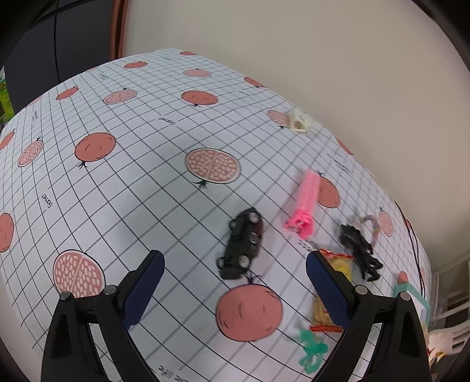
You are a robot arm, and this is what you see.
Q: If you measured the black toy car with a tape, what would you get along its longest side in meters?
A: 0.073 metres
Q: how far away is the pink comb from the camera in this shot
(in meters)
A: 0.208 metres
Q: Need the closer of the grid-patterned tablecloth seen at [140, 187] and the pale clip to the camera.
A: the grid-patterned tablecloth
